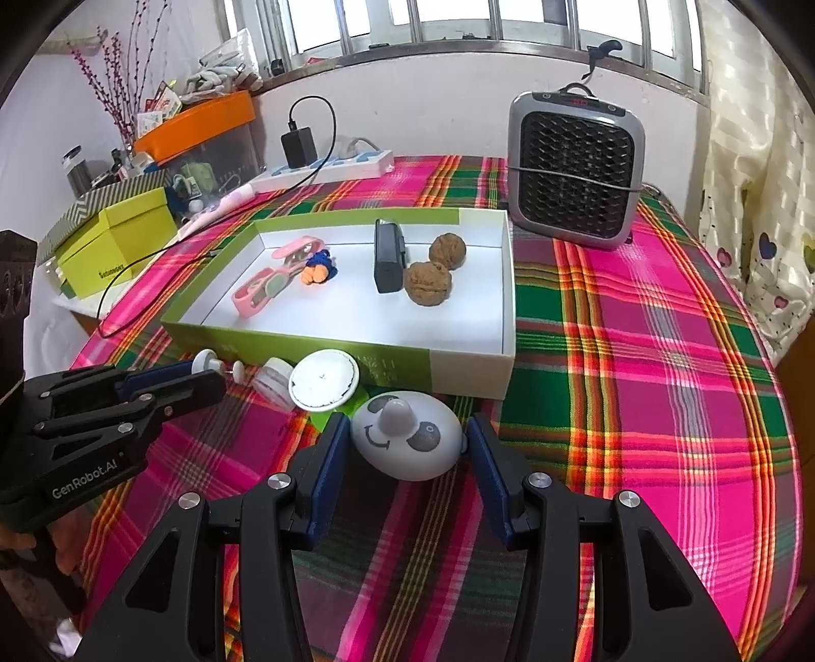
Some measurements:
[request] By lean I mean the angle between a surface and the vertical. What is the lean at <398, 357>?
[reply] 5°
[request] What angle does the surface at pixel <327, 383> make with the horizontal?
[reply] 2°
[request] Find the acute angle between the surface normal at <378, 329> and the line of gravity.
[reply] 2°
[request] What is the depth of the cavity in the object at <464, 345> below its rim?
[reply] 3.5 cm
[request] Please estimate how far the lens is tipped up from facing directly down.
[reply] 44°
